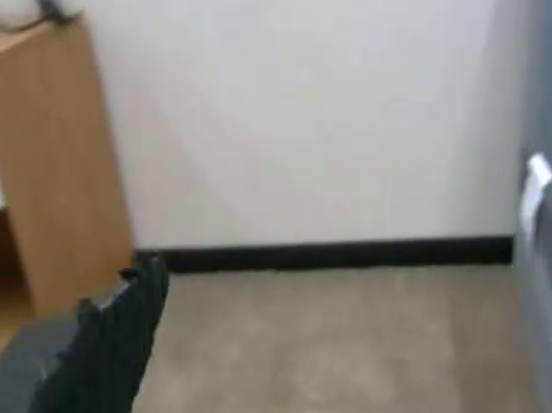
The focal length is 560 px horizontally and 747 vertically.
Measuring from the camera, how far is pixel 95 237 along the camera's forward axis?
113.8 cm

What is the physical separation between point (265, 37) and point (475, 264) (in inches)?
21.43

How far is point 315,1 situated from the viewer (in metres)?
1.058

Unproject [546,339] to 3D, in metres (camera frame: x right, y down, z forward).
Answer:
(0.344, 0.126, 0.665)

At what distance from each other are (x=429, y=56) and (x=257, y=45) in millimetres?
324

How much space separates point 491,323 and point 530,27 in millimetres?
398

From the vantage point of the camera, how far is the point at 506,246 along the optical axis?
43.57 inches

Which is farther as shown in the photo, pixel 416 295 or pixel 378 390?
pixel 416 295

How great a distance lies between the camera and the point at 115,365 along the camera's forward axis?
10.9 cm

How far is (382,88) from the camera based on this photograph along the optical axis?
1075 millimetres

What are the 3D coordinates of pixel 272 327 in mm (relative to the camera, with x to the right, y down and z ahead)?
(-4, 176, 1078)

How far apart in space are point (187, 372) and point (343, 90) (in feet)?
1.615

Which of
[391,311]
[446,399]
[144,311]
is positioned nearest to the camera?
[144,311]

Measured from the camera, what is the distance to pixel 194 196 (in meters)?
1.228

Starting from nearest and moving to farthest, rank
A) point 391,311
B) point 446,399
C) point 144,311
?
point 144,311 → point 446,399 → point 391,311

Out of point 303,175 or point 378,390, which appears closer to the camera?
point 378,390

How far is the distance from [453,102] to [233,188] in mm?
466

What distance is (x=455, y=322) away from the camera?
1.004 meters

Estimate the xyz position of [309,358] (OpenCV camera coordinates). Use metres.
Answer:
(0.061, 0.206, 0.996)

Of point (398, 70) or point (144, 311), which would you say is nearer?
point (144, 311)

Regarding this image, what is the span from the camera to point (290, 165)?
3.805 ft

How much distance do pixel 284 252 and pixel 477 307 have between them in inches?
16.45

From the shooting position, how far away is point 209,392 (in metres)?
0.964
